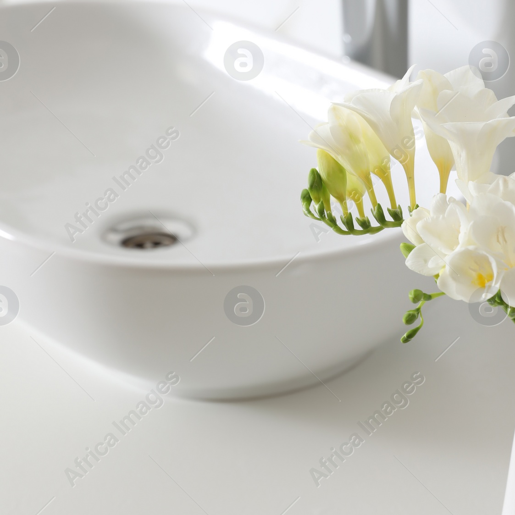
What's the depth to the sink drain near column 147, row 232 in cm?

about 107.6 cm

how long the white freesia flower near column 392, row 120 is in cm?

about 5.6 cm

What distance separates the white freesia flower near column 392, row 120 from the camera in cm?

about 68.6 cm

What would a ruler say the sink drain near column 147, row 232 is, lengthwise in cm?

about 6.4 cm

What is the direct line distance between the white freesia flower near column 392, row 120 and the green flower stem near column 326, row 214 in cm?

about 5.5 cm

For this image, determine the depth of the green flower stem near column 326, row 214. Give it in cm.

about 70.1 cm

